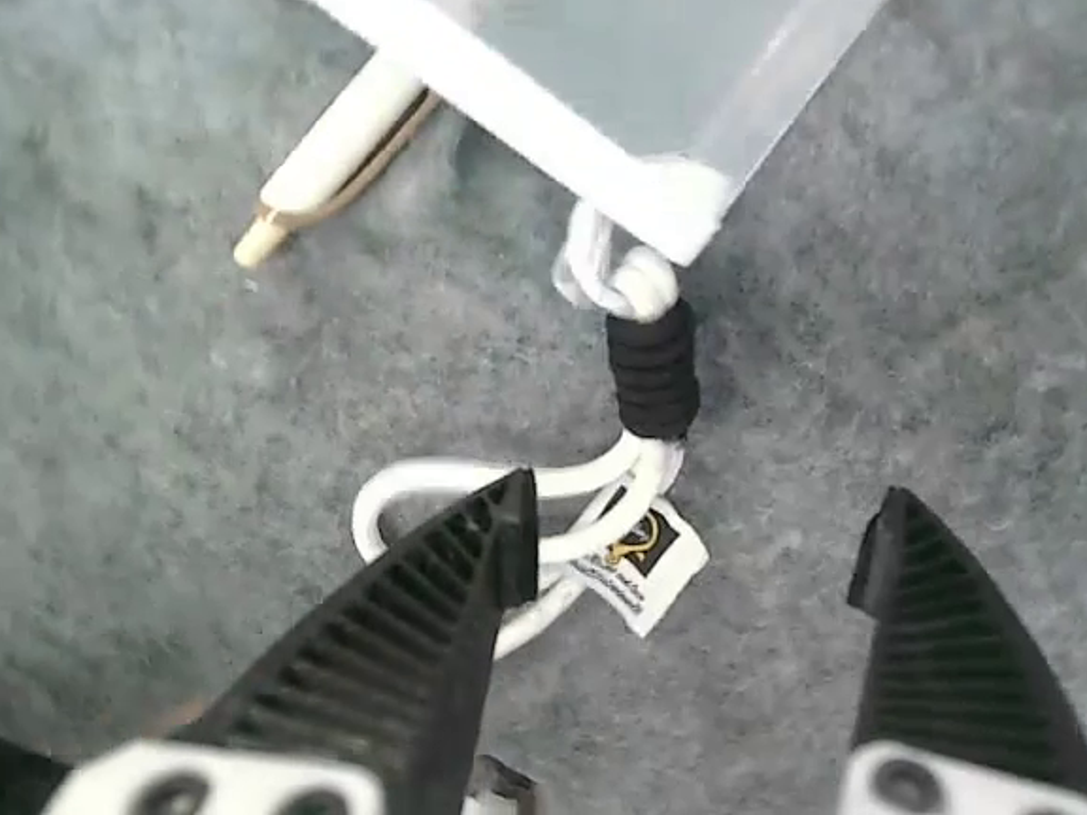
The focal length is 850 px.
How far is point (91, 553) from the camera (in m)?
0.187
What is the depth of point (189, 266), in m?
0.173
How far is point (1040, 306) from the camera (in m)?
0.180
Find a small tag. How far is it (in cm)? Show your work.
Position in the image: (652, 565)
Edges: (607, 600), (685, 523)
Size in the image = √((685 - 607)² + (600 - 523)²) = 110 px
Physical size ≈ 2.3 cm
Depth = focal length × physical size / size in the image = 850 × 2.3 / 110 = 17.8 cm
